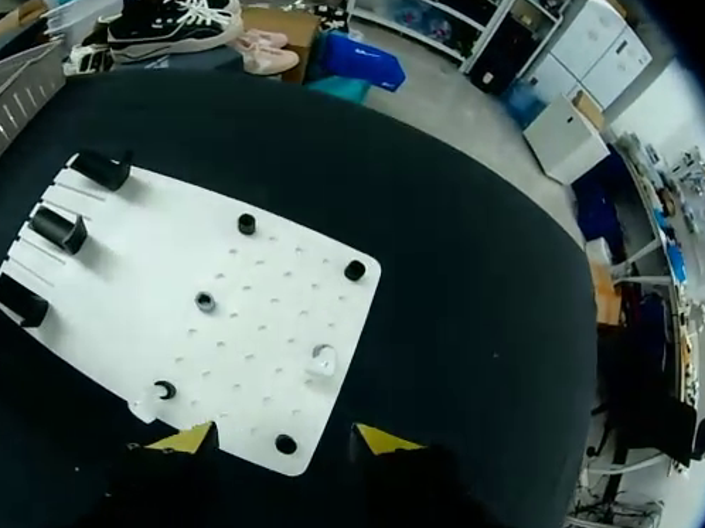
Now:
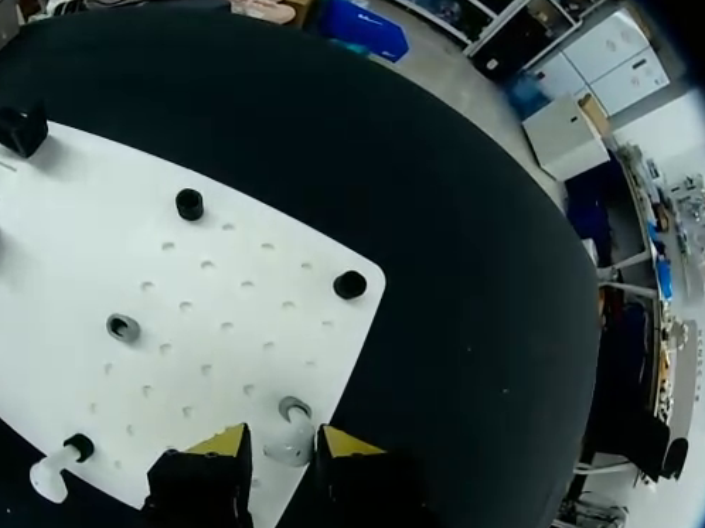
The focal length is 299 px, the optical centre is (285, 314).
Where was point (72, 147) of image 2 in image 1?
[151, 184]
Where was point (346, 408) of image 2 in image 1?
[357, 365]
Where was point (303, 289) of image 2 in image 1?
[324, 275]
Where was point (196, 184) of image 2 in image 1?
[249, 210]
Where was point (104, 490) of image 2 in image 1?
[177, 427]
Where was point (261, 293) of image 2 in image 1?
[296, 279]
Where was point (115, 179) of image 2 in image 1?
[189, 207]
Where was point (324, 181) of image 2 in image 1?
[334, 206]
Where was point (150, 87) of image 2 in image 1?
[202, 140]
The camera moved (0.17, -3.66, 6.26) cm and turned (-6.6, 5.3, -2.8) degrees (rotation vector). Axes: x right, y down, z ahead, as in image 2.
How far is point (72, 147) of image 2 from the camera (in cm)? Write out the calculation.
In image 1: (151, 184)
Lens distortion: too large to triangulate
Depth ~ 11.6 cm
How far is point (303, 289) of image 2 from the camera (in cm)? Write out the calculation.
In image 1: (324, 275)
Lens distortion: small
With the camera's turn undone = (324, 275) rotated by (6.6, -5.3, 2.8) degrees = (299, 241)
Shift in y = 241 - 289 = -48 px
Pixels from centre = 241 - 314 = -73 px
Depth = (focal length * move down - pixels from centre * move ahead) / shift = (299 * (-3.66) - (-73) * 6.26) / (-48) = (-1094.34 - (-456.98)) / (-48) = -637.36 / (-48) = 13.3 cm
